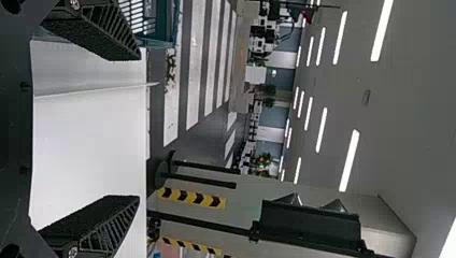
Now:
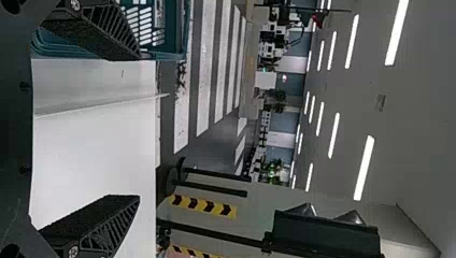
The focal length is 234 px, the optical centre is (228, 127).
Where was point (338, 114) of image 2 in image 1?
[325, 109]
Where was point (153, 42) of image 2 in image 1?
[144, 31]
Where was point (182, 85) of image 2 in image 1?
[171, 78]
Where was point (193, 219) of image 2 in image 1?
[182, 211]
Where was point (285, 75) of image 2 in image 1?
[275, 70]
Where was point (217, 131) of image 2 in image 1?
[207, 125]
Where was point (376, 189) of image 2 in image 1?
[361, 181]
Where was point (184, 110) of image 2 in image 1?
[174, 103]
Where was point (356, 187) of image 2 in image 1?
[341, 180]
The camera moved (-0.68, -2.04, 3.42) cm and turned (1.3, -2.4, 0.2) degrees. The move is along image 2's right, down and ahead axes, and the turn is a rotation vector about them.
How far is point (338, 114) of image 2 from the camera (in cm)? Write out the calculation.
In image 1: (325, 109)
Lens distortion: small
Without the rotation = (325, 109) rotated by (-1.3, 2.4, -0.2) degrees = (336, 114)
Disparity in x = 336 - 338 = -2 px, too small to triangulate
Depth by eye ≈ 613.4 cm
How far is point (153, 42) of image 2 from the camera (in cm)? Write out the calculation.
In image 1: (144, 31)
Lens distortion: small
Without the rotation = (144, 31) rotated by (-1.3, 2.4, -0.2) degrees = (155, 39)
Disparity in y = 39 - 42 = -3 px, too small to triangulate
Depth by eye ≈ 44.1 cm
